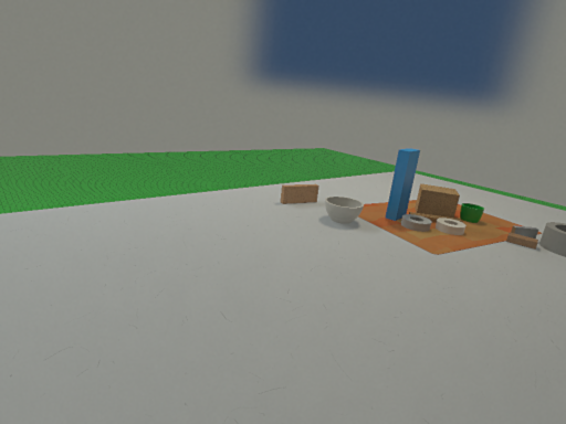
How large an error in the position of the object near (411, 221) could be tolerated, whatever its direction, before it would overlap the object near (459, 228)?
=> 1.7 centimeters
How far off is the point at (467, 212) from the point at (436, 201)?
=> 8.7 centimeters
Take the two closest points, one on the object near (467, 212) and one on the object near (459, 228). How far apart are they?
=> 8.0 centimeters
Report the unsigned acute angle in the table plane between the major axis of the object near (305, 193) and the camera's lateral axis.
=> 27°
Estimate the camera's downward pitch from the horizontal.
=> 18°
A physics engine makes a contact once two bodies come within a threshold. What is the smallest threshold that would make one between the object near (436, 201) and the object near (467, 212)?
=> 1.8 centimeters
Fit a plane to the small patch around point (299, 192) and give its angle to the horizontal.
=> 89°
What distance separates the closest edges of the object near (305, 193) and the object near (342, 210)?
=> 9.1 centimeters
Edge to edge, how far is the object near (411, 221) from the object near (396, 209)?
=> 1.4 centimeters
